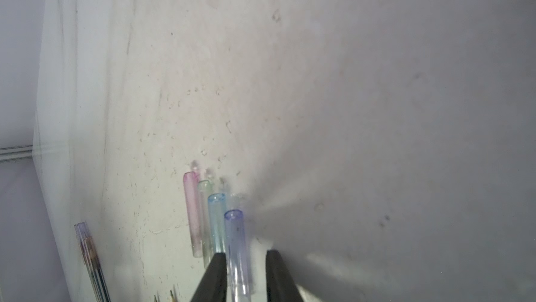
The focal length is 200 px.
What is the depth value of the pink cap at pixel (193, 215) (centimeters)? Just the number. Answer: 12.0
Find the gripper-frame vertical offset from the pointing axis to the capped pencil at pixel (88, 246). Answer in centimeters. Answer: down by 17.9
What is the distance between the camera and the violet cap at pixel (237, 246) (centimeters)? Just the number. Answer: 10.5
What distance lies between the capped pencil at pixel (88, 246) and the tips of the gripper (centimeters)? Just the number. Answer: 33.7
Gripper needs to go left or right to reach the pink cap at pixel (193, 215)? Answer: left
